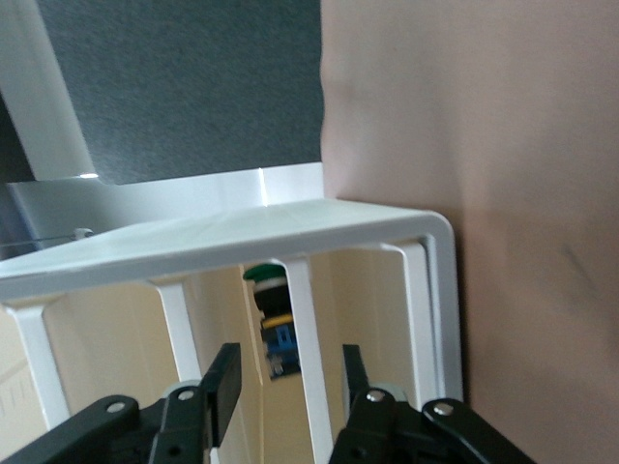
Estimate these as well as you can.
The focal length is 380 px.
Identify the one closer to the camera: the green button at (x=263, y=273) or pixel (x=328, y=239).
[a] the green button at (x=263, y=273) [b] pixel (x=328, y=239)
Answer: b
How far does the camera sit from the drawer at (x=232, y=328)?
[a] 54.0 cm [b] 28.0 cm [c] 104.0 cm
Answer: b
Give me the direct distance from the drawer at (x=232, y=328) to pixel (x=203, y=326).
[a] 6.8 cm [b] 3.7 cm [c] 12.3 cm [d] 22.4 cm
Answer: a
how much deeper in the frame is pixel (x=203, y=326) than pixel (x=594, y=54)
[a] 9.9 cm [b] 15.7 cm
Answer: a
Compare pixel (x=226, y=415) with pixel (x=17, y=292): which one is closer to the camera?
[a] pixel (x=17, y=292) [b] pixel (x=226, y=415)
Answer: b
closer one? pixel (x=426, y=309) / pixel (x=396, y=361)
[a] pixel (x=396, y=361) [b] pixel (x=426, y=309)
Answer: b
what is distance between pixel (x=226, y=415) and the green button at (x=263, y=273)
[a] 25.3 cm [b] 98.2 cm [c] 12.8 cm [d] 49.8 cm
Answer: c
